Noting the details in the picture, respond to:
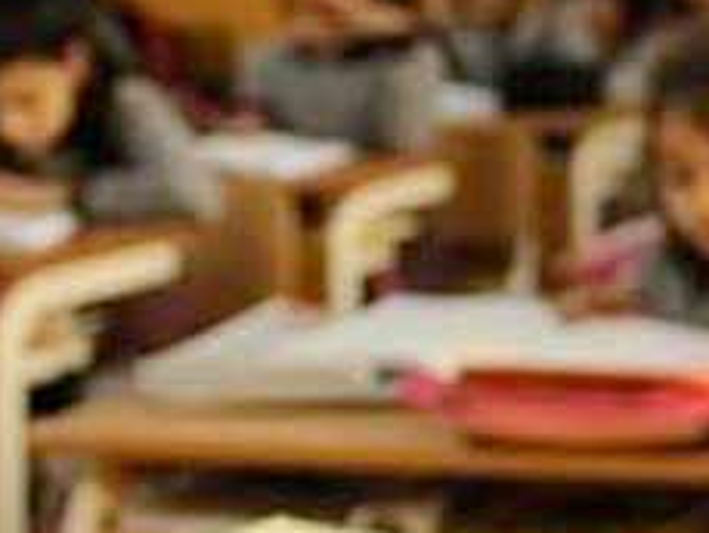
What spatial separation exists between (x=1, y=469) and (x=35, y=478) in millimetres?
225

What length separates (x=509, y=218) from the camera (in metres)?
5.40

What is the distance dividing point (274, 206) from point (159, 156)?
0.46m

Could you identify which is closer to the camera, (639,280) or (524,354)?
(524,354)

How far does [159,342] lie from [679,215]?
112 centimetres

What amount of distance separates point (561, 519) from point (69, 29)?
2.77 metres

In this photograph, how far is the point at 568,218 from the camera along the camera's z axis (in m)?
5.14

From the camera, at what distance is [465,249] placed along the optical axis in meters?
5.32

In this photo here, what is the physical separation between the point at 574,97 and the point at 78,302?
2.81 meters

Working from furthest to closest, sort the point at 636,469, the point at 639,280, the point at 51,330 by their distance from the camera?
the point at 51,330, the point at 639,280, the point at 636,469

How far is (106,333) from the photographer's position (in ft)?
13.6

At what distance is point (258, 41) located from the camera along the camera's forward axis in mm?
8366

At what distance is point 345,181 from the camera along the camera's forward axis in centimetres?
444

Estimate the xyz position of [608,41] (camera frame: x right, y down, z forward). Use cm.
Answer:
(70, -62, 730)

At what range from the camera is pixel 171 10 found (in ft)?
28.4

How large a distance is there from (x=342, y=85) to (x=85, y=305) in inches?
88.6

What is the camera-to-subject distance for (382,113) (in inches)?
229

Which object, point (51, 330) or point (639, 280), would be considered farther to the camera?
point (51, 330)

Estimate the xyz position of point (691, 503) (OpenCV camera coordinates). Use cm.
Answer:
(31, 22, 244)

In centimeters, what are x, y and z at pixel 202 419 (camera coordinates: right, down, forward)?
(-14, 15, 254)

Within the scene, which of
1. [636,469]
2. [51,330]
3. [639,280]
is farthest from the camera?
[51,330]

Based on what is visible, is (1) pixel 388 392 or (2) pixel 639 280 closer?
(1) pixel 388 392

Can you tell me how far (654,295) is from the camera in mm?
3197
